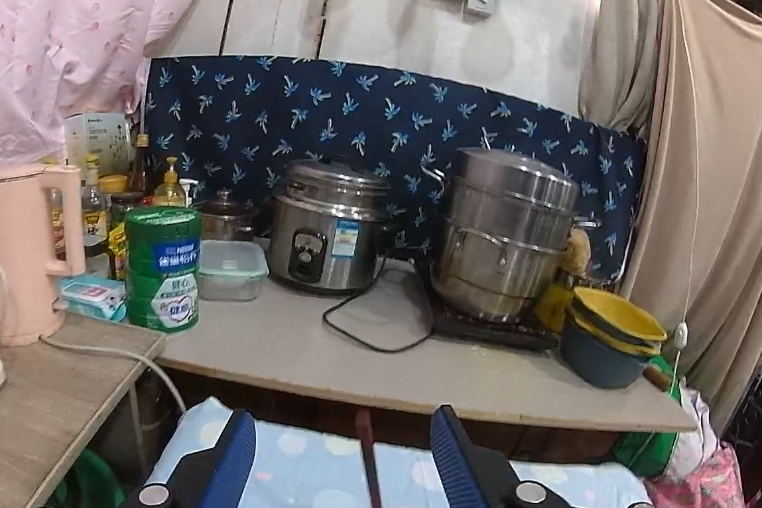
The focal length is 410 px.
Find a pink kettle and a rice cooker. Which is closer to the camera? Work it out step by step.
Pink kettle: at (22, 256), depth ≈ 41.8 cm
Rice cooker: at (327, 236), depth ≈ 78.9 cm
Comparison: 41.8 < 78.9
Closer: pink kettle
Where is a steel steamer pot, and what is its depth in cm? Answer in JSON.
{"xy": [506, 236], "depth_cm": 69.4}
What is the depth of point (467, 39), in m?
0.944
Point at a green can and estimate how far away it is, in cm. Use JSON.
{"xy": [162, 269], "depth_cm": 56.6}
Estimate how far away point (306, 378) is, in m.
0.585
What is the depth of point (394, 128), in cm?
95.9
